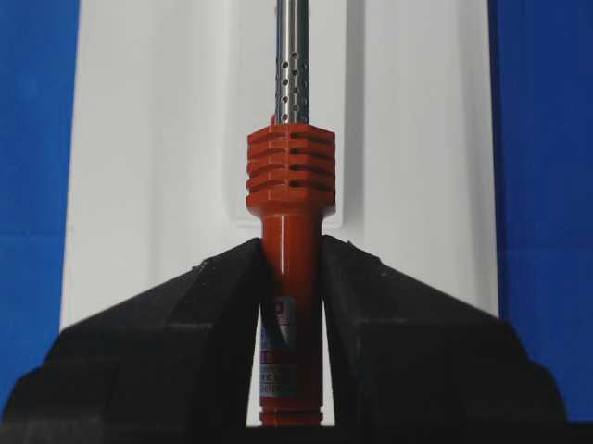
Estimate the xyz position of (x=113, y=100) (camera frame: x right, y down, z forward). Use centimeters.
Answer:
(-9.4, -6.9, 31.7)

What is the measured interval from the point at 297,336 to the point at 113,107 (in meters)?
0.21

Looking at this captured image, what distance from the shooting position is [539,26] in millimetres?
343

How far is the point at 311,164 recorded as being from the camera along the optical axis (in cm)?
15.3

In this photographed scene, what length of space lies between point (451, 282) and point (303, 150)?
7.17 inches

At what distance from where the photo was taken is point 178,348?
0.251 ft

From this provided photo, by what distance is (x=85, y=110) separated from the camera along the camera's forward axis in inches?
12.41

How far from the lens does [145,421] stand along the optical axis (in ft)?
0.22

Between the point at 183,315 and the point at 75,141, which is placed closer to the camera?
the point at 183,315

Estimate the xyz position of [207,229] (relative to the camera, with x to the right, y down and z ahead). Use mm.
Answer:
(-44, 0, 308)

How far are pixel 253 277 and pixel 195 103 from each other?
0.21 metres

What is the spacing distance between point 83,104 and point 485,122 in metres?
0.21

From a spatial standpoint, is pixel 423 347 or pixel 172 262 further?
pixel 172 262

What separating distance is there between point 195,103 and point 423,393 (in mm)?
271

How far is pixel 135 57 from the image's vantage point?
1.055ft

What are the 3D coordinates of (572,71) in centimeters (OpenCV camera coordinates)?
(15.7, -9.0, 33.8)

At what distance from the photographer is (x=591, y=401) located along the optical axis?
0.31m

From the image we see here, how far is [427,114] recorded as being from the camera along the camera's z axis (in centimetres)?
32.5

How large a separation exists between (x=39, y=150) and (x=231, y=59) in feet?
0.36

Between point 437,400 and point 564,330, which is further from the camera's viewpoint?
point 564,330

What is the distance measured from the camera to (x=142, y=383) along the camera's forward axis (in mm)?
71
